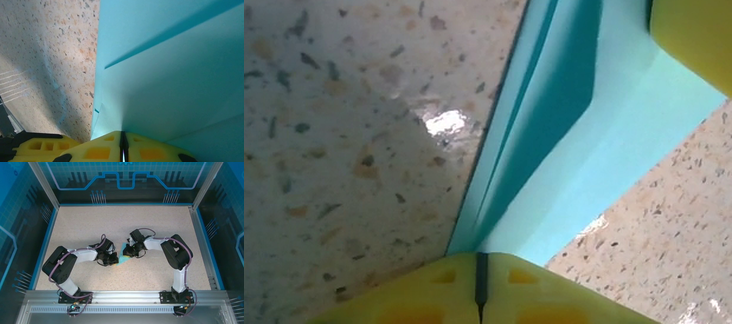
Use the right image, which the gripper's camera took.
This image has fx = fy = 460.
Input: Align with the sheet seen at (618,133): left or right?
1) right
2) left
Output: 1) right
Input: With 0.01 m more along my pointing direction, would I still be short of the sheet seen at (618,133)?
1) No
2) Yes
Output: 2) Yes
